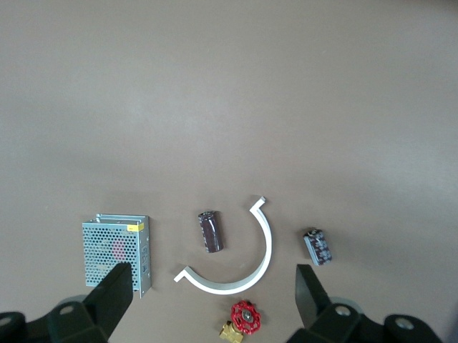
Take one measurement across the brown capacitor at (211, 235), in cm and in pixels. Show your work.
Real span ≈ 6.4 cm
Edges: (206, 212), (215, 251)
Apparent span = √((215 - 206)² + (251 - 212)²) = 40 px
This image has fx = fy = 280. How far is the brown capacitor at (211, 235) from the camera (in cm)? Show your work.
Distance = focal length · real span / apparent span = 280 · 6.4 / 40 = 44.8 cm
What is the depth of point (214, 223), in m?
0.438
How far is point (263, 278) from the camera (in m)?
0.455
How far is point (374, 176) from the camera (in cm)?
41.5
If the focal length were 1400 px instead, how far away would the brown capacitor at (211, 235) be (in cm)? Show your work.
Distance = focal length · real span / apparent span = 1400 · 6.4 / 40 = 224.0 cm
